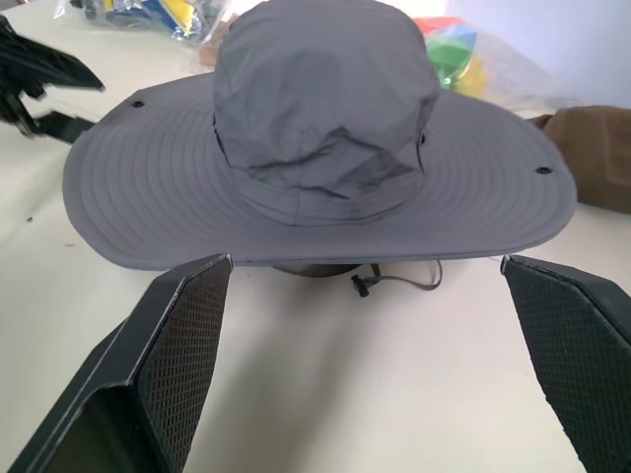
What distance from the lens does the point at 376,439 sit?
21.8 centimetres

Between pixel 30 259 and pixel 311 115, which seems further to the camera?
pixel 30 259

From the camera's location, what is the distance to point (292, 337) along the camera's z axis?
25.6cm

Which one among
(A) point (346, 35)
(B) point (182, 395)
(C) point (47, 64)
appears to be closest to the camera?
(B) point (182, 395)

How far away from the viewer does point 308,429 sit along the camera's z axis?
0.220 meters

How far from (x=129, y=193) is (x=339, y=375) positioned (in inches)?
6.31

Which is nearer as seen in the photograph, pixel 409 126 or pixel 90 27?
pixel 409 126

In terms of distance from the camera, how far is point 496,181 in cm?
20.8

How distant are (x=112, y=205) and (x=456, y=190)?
6.79 inches

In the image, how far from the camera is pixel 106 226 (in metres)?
0.168

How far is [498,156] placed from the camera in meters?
0.223

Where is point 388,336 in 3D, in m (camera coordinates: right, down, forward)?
(0.053, 0.067, 0.260)

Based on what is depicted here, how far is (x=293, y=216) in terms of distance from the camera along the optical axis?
191 mm

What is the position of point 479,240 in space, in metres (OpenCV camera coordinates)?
(0.075, 0.002, 0.173)

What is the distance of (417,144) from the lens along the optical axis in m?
0.192

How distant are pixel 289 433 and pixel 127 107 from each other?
8.58 inches

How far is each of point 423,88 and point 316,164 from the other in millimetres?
60

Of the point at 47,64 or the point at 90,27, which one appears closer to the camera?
the point at 47,64

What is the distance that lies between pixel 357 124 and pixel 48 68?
0.223m

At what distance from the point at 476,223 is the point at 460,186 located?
29 mm

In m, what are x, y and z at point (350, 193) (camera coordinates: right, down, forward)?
(0.020, -0.021, 0.191)

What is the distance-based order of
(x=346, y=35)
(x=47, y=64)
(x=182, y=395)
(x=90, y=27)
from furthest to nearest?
(x=90, y=27), (x=47, y=64), (x=346, y=35), (x=182, y=395)

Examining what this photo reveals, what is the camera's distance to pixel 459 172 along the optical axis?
21.5 centimetres
